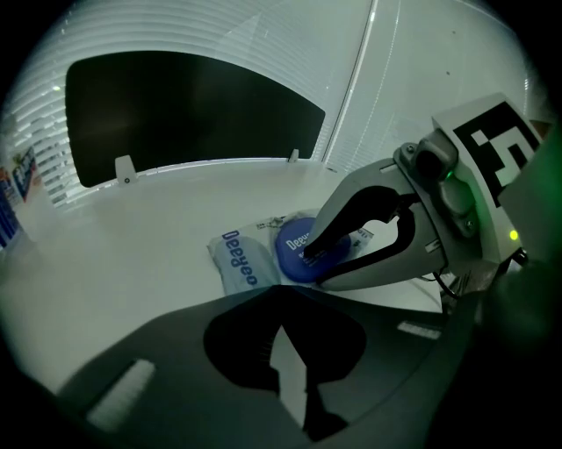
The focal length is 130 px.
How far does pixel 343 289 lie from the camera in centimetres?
9.7

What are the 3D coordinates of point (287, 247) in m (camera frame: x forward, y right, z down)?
(0.135, 0.006, 0.026)

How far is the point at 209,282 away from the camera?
10.6 cm

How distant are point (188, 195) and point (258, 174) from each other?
18.4 cm

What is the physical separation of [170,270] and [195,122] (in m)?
0.293

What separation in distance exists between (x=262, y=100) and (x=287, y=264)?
1.316ft

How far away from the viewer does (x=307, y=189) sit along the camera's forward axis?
0.327 metres

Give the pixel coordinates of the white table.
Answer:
[123,264]

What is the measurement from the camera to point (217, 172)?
0.281 m

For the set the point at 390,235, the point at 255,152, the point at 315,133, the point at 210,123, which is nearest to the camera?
the point at 210,123

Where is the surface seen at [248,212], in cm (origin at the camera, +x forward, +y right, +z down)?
(19.7, -5.2, -1.6)

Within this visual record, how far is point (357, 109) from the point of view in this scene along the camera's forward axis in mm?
537

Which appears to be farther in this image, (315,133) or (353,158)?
(353,158)

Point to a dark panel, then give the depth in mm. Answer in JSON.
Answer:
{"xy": [193, 114], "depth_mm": 197}

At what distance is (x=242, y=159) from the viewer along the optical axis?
0.368 m

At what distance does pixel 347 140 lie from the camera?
653 millimetres

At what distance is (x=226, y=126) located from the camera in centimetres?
26.8

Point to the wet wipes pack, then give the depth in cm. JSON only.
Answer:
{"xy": [236, 264], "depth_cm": 11.1}

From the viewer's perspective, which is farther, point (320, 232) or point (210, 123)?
point (210, 123)

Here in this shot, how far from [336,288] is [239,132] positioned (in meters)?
0.391
